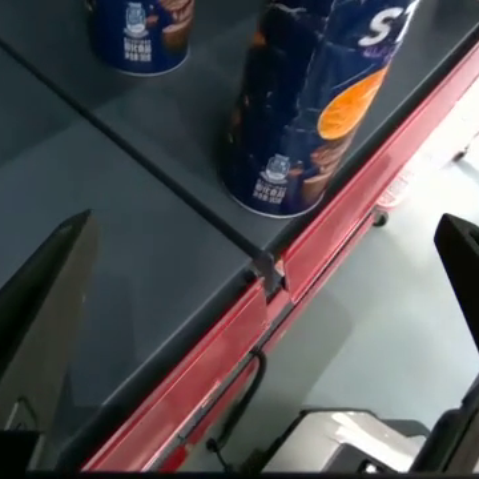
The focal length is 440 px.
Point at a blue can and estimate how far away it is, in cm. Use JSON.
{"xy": [325, 40], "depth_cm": 16.5}
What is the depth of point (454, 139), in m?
1.413
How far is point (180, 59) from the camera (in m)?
0.300
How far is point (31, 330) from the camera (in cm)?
8.4
